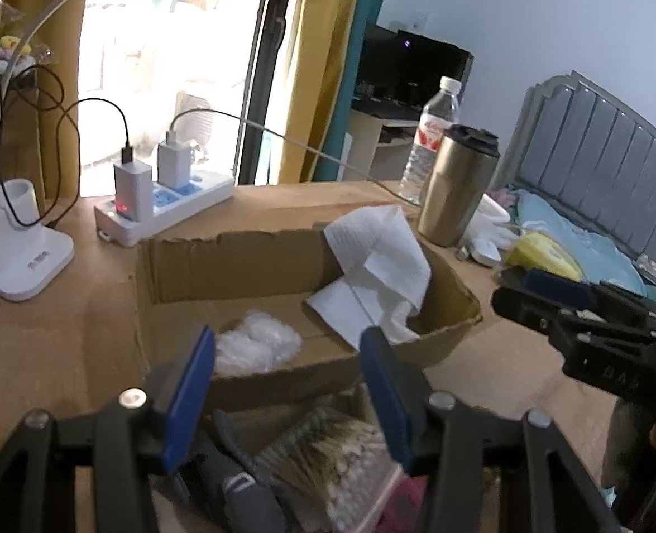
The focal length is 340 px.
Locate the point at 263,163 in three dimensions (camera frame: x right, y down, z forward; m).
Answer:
(-0.261, -0.425, 1.344)

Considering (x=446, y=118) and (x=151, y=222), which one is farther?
(x=446, y=118)

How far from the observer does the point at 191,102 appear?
5.286 ft

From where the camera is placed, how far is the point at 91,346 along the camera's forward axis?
8.55 inches

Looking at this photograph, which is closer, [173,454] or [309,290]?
[173,454]

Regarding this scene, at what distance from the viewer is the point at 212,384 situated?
0.168m

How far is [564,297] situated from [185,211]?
0.395m

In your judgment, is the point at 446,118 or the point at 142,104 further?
the point at 142,104

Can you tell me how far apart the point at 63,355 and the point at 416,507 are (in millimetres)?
271

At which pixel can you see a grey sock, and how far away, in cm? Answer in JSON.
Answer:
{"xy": [247, 497], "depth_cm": 14.0}

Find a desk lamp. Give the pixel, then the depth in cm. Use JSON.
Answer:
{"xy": [29, 257], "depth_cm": 24.3}

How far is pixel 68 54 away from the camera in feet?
0.973

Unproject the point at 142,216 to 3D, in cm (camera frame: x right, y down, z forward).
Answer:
(-19.2, -5.1, 31.6)

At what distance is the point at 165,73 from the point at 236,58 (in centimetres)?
38.5

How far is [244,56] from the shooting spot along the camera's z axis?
115.4 cm

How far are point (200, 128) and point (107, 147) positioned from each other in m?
0.633

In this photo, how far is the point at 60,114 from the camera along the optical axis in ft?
1.105

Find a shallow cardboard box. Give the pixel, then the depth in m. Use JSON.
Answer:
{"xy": [230, 273], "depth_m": 0.282}

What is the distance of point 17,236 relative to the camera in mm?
225

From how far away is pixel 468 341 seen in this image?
0.339m
